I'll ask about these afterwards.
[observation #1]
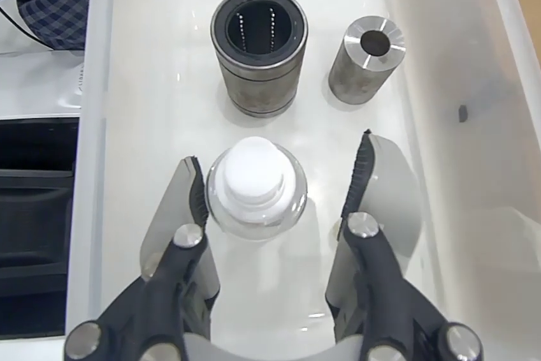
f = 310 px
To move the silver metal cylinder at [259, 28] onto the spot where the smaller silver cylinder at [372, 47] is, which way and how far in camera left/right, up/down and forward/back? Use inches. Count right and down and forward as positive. [+3, +0, +0]
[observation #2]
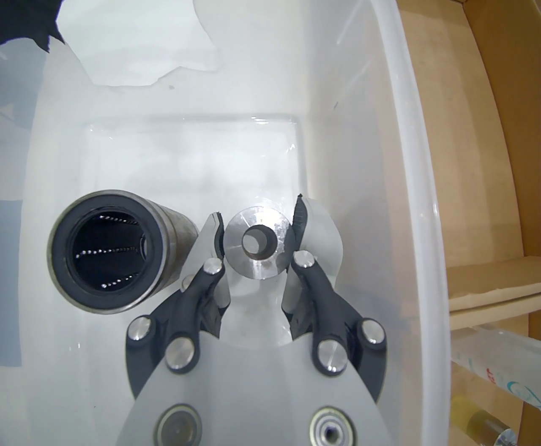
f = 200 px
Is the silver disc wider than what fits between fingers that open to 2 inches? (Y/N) N
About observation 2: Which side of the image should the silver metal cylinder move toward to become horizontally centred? right
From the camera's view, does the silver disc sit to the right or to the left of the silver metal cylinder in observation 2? right
